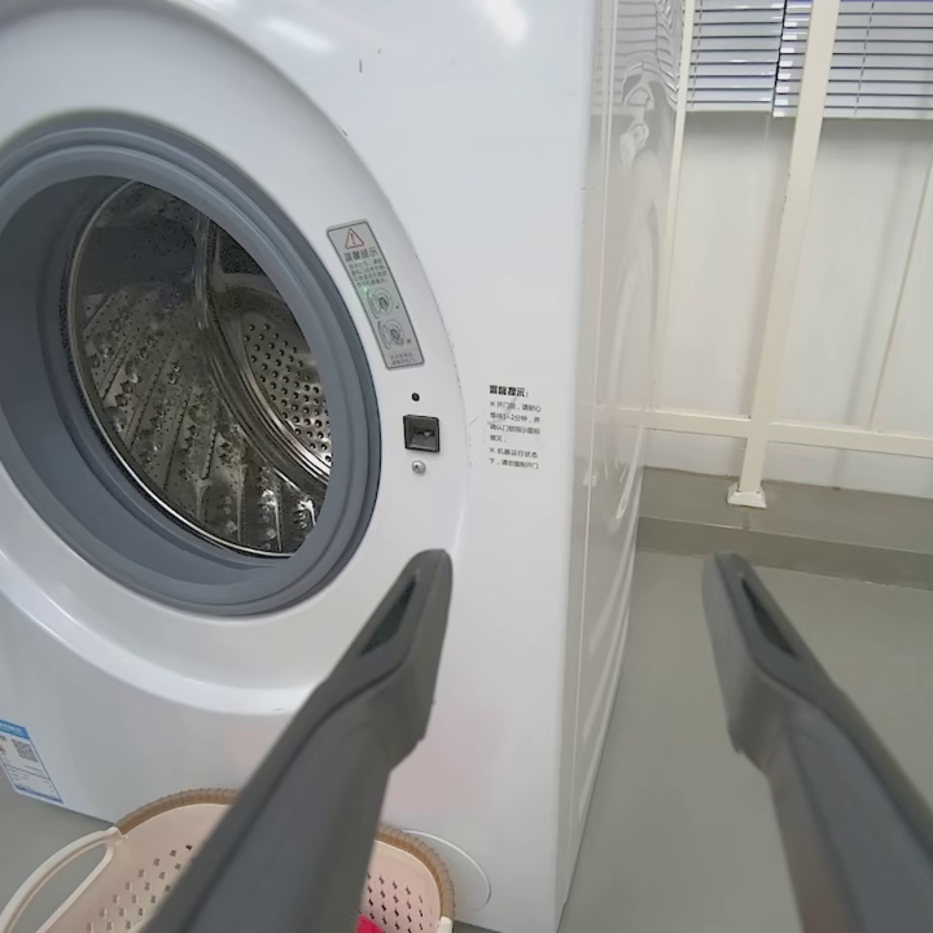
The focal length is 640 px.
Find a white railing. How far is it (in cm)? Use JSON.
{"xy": [761, 429], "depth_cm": 113.2}
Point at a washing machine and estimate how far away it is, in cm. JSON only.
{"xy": [197, 270], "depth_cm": 70.0}
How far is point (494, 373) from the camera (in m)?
0.337
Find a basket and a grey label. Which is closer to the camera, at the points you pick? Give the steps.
Basket: pixel (150, 840), depth ≈ 49.3 cm
Grey label: pixel (353, 237), depth ≈ 34.7 cm
Depths: 34.7 < 49.3
Closer to the camera: grey label
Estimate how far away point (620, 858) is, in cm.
60.4
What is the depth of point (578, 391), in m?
0.336
